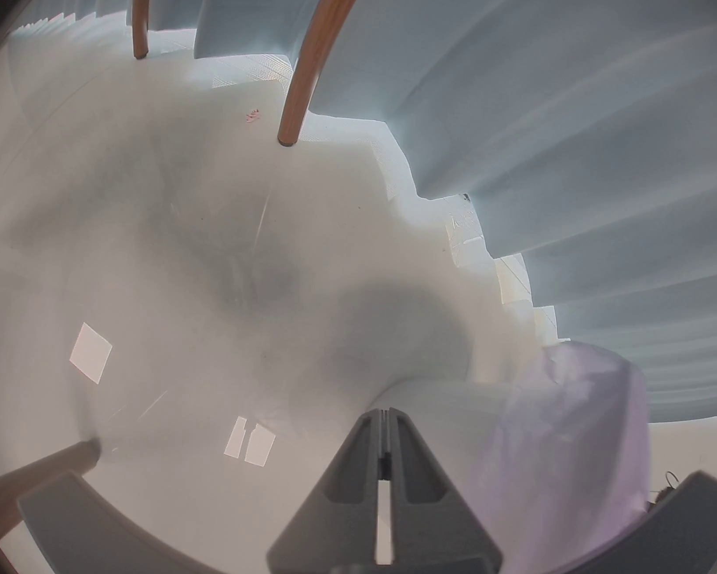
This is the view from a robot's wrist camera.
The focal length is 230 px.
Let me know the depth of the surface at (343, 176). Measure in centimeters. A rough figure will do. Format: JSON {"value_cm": 30}
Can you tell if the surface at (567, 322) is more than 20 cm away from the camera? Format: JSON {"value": true}
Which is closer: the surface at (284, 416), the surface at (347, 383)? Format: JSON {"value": "surface at (284, 416)"}
